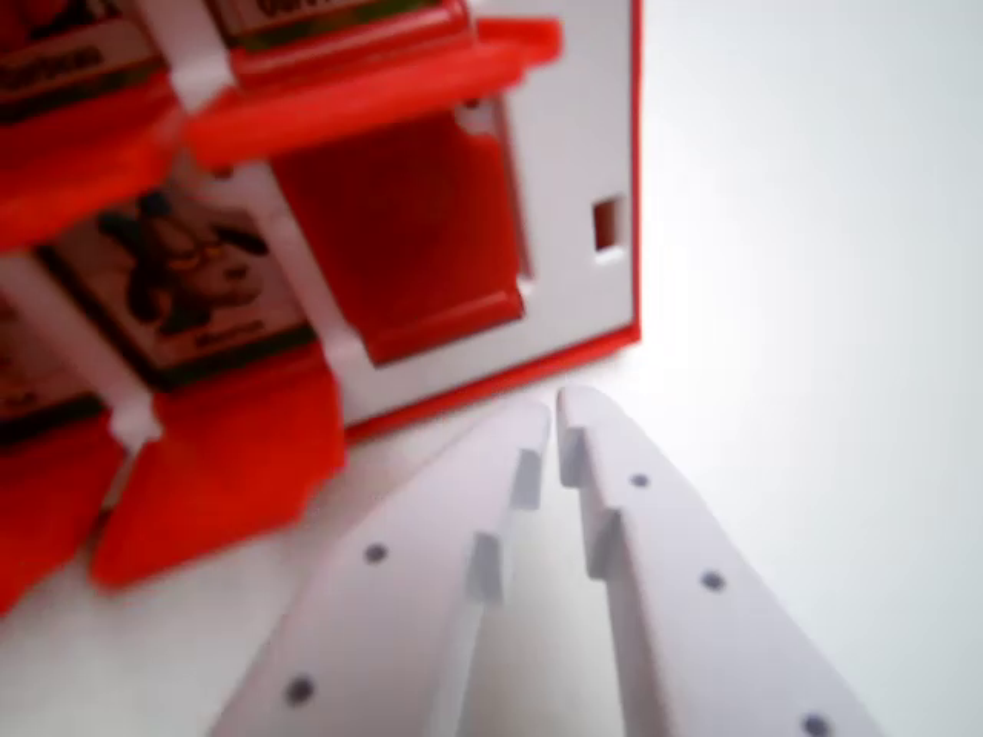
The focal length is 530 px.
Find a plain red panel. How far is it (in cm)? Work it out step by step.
Location: (407, 231)
Edge pixels: (319, 265), (510, 204)
Apparent size = √((510 - 319)² + (265 - 204)²) = 201 px
Physical size ≈ 2.8 cm
Distance = focal length · physical size / apparent size = 530 · 2.8 / 201 = 7.4 cm
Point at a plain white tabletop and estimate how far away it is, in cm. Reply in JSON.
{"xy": [814, 231], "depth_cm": 11.1}
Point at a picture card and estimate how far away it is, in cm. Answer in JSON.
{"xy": [185, 277], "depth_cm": 7.5}
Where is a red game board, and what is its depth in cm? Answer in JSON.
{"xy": [592, 330], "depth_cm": 9.3}
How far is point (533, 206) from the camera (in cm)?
7.4
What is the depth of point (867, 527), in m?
0.101
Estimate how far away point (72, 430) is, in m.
0.081
